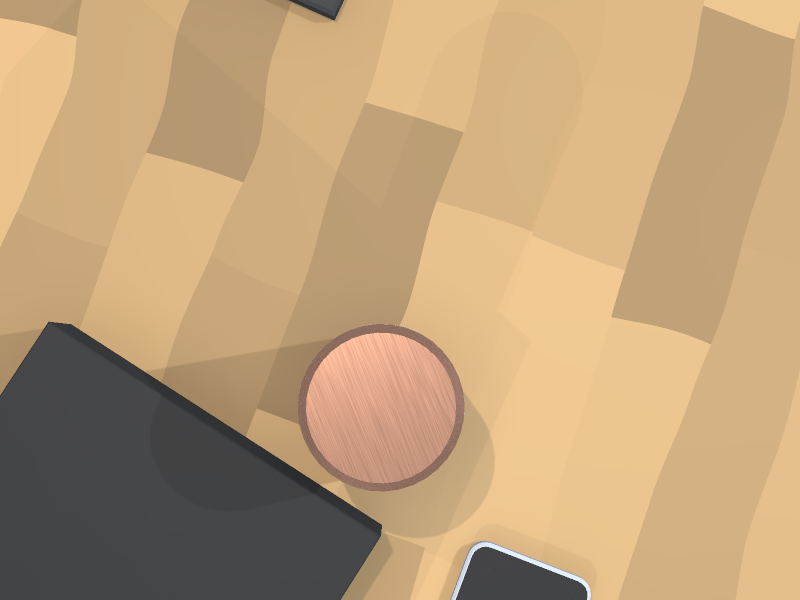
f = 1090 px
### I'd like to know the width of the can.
7.3 centimetres

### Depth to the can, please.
48.0 centimetres

